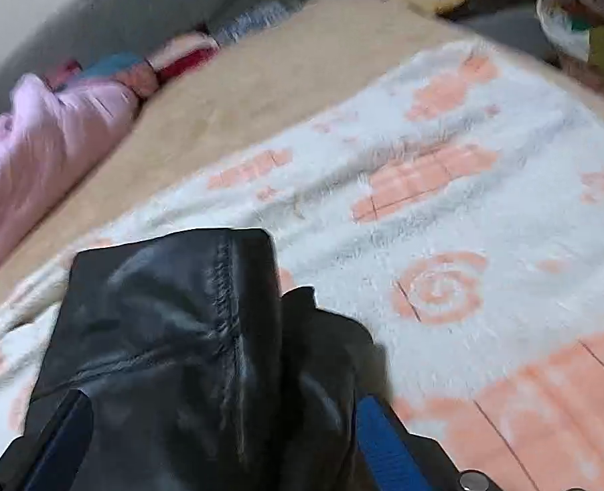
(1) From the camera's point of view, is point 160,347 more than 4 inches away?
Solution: yes
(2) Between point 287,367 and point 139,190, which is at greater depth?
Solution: Point 139,190 is deeper.
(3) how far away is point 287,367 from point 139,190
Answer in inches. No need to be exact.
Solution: Around 24 inches.
